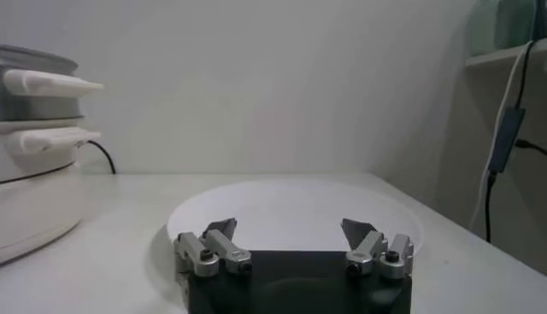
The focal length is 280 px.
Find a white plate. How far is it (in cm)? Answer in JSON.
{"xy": [289, 212], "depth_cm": 43.5}
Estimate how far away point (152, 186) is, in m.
0.585
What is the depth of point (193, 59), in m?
0.655
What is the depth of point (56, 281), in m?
0.272
